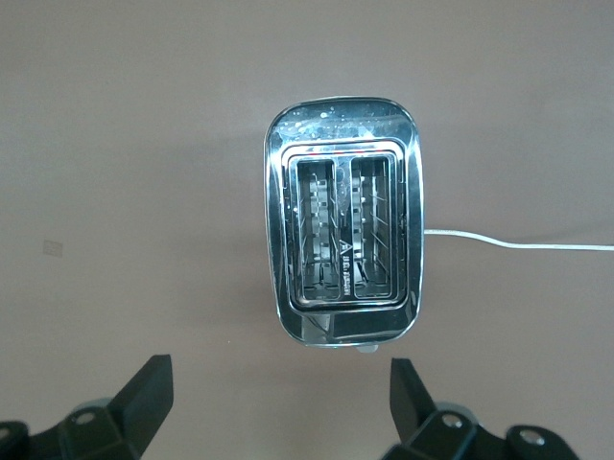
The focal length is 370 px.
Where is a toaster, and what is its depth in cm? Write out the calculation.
Location: (344, 221)
Edge pixels: (340, 98), (349, 345)
Span in the image = sqrt((349 - 340)^2 + (345 - 98)^2) = 247 px
Actual span ≈ 24.7 cm
Distance = focal length * actual span / span in the image = 370 * 24.7 / 247 = 37.0 cm
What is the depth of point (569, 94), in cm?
51.6
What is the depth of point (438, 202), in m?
0.542
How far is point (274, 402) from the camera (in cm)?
59.3
